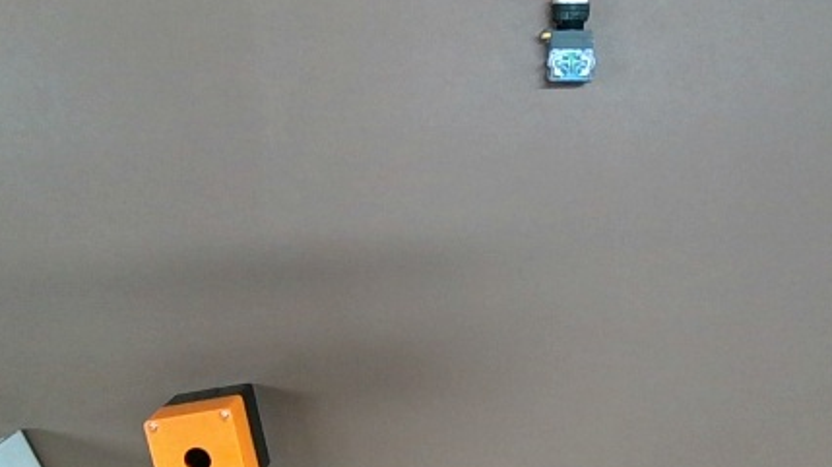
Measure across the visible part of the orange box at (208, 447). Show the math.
Real size ~ 8.9 cm
Edge pixels: (151, 460), (263, 435)
Size in the image = sqrt((263 - 151)**2 + (460 - 435)**2) = 115 px
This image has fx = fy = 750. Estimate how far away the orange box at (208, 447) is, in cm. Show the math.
Depth = focal length * real size / size in the image = 750 * 8.9 / 115 = 58.0 cm
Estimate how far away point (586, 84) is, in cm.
60.5
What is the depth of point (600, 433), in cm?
65.3
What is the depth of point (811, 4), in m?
0.59
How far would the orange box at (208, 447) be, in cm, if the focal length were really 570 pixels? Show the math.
Depth = focal length * real size / size in the image = 570 * 8.9 / 115 = 44.1 cm
